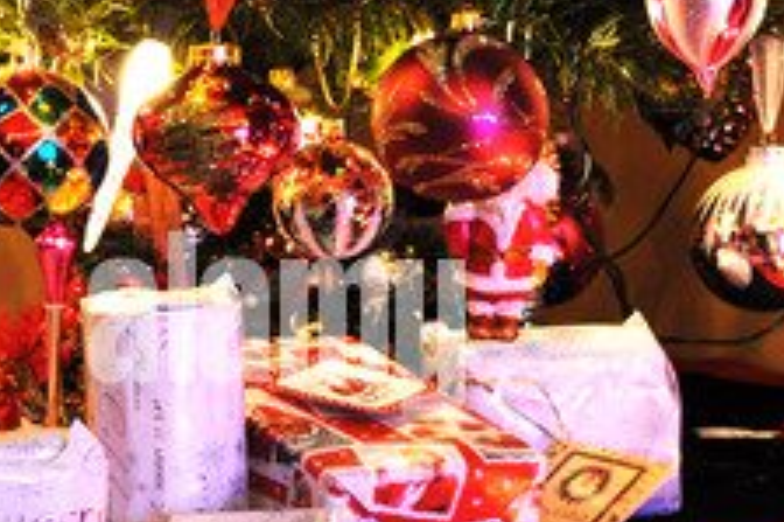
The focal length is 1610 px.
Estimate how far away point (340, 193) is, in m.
1.14
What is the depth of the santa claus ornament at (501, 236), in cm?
120.7
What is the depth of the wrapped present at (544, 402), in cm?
116.9
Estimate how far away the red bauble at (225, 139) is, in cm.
100.5
